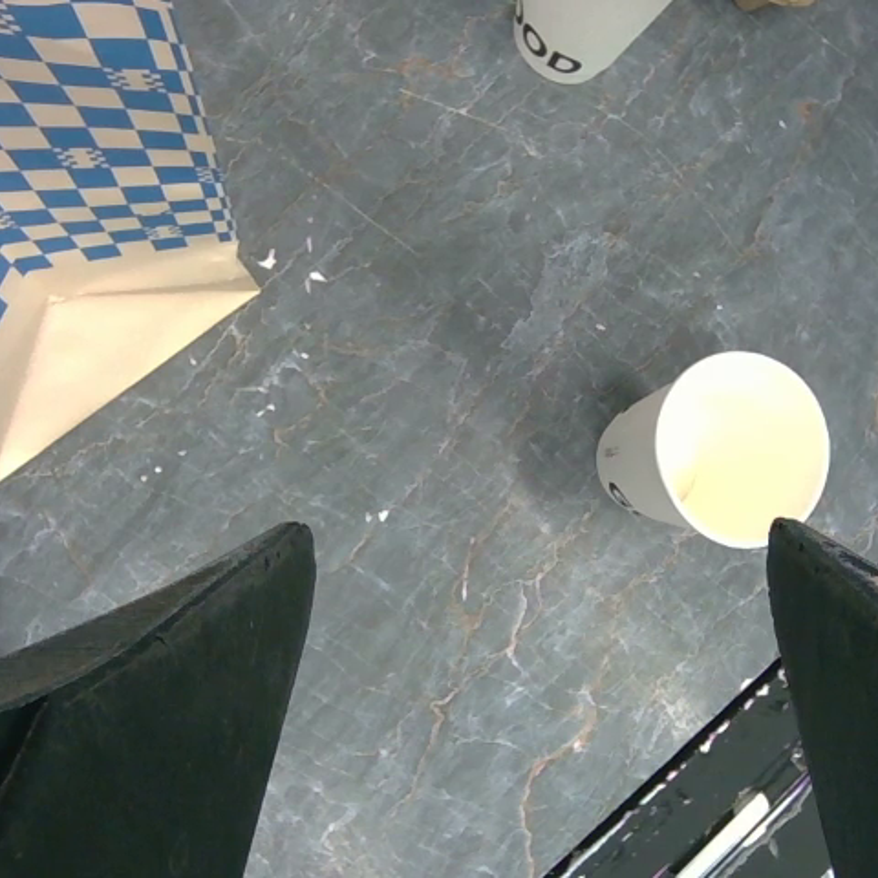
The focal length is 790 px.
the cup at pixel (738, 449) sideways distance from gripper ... 4 in right.
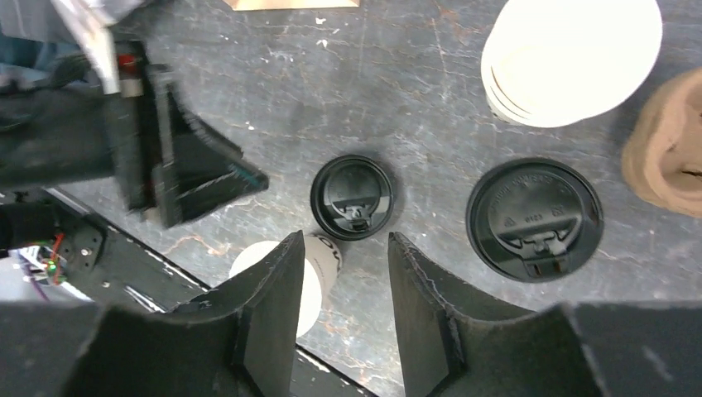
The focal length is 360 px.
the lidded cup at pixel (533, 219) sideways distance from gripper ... 5 in right.
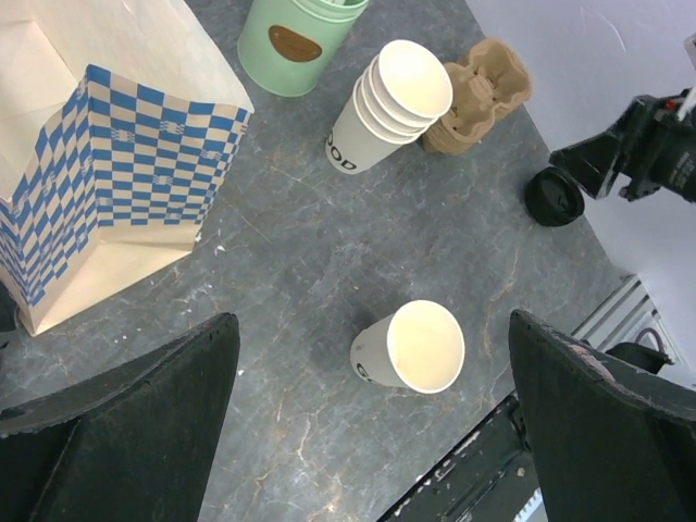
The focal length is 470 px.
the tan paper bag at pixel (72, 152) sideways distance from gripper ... 6 in left.
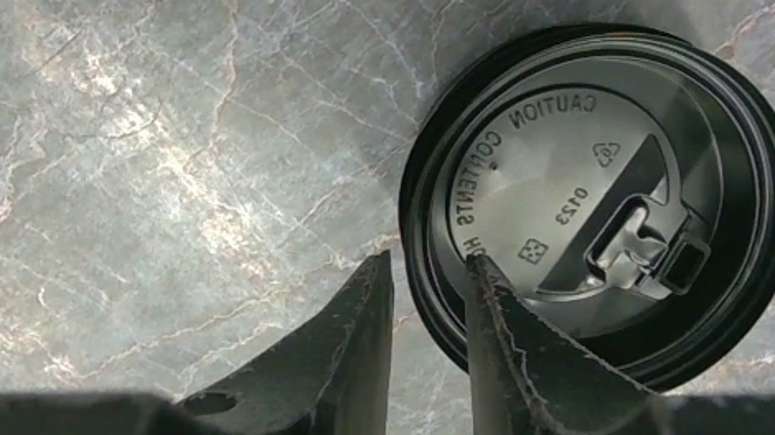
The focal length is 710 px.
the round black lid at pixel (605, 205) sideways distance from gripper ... 2 in right.
